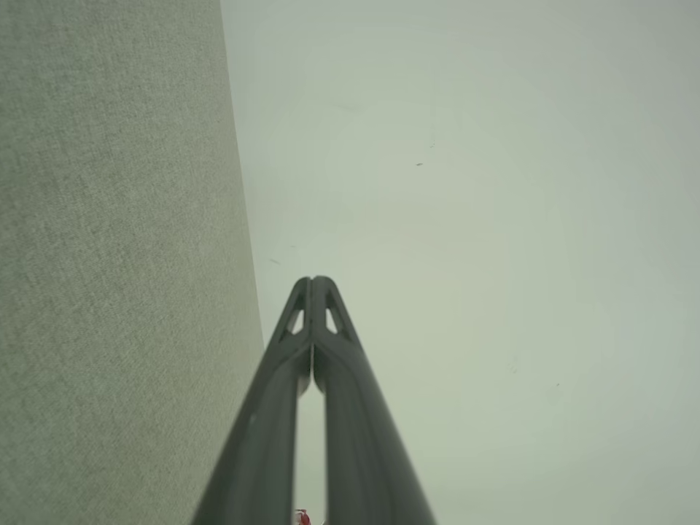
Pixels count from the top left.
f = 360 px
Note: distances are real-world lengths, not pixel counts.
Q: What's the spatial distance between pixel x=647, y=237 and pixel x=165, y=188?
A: That's roughly 64.0 cm.
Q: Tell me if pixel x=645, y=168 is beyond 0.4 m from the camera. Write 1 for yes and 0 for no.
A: 1
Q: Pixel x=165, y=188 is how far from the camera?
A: It's about 26.5 cm away.
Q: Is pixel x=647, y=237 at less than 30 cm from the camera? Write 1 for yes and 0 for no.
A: 0
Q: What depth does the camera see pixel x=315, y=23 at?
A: Roughly 46.7 cm.
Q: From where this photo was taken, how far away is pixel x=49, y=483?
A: 14.5 cm from the camera.
